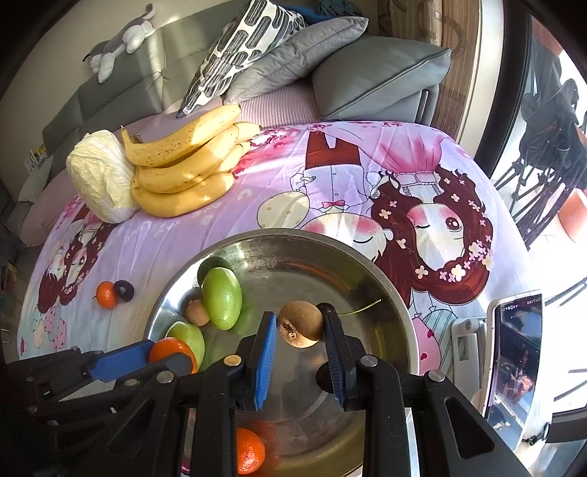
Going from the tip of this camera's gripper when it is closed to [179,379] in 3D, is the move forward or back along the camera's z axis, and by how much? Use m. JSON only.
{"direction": "back", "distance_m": 0.059}

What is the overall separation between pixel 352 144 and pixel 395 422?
1.170 feet

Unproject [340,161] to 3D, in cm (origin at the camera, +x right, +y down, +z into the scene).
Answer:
(6.1, -14.0, 29.7)

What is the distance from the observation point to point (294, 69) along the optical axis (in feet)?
1.288

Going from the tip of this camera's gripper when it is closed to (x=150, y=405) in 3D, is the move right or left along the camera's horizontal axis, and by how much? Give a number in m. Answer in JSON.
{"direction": "left", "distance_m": 0.051}

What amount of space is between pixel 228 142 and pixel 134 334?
0.271 metres

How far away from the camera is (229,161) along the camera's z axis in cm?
29.5

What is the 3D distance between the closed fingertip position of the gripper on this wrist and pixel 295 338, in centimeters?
1.5

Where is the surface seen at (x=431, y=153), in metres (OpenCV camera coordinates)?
(0.210, -0.166, 0.281)

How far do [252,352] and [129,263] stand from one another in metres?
0.279

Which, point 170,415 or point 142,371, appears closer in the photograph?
point 170,415

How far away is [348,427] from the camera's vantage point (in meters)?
0.138

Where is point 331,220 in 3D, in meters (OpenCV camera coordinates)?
(0.036, -0.041, 0.236)

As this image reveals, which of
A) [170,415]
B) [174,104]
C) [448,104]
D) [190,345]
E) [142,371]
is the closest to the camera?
[170,415]

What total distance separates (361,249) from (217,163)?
8.44 inches

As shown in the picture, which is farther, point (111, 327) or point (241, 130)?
point (241, 130)

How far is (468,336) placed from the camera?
0.154 m

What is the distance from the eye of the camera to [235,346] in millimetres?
189

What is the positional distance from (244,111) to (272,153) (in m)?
0.223

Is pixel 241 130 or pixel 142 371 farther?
pixel 241 130

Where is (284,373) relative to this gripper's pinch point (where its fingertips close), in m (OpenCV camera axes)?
(-0.013, 0.060, 0.043)

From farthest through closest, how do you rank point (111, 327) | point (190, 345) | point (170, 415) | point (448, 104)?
point (448, 104)
point (111, 327)
point (190, 345)
point (170, 415)

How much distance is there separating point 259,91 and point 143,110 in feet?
2.754

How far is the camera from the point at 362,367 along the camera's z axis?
76mm

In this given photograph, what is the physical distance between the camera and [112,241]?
0.287m

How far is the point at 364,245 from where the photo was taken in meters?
0.217

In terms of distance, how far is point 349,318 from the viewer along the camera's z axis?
0.611ft
